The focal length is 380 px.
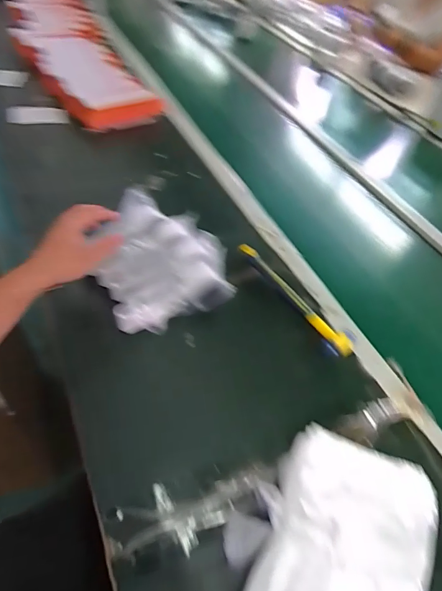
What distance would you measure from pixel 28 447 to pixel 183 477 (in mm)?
382

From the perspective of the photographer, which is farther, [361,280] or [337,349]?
[361,280]

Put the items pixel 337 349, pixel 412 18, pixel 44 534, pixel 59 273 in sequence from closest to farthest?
pixel 59 273
pixel 337 349
pixel 44 534
pixel 412 18

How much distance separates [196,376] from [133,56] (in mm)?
1223

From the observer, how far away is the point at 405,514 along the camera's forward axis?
0.387m

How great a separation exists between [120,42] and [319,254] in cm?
129.7

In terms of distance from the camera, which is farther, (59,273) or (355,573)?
(59,273)

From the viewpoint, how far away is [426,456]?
454 mm

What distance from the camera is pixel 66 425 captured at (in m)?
0.766

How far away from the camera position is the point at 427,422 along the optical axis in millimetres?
530

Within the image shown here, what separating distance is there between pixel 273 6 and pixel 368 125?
0.666 metres

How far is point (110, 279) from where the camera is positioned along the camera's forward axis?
1.920 ft

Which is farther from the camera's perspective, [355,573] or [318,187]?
[318,187]

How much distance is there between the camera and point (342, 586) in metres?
0.344

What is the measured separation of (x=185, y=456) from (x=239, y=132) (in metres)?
1.558

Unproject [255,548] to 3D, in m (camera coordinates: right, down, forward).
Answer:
(0.034, 0.249, 0.373)

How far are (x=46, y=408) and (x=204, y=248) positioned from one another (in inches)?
18.69

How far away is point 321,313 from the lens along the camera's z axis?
620mm

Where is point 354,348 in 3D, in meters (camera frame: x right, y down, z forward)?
(0.202, 0.080, 0.575)

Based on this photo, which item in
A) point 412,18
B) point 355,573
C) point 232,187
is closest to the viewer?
point 355,573

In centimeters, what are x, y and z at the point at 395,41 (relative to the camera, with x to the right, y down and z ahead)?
(69.1, -100.7, 151.7)

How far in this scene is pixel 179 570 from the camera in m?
0.391

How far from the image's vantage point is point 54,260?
478 millimetres
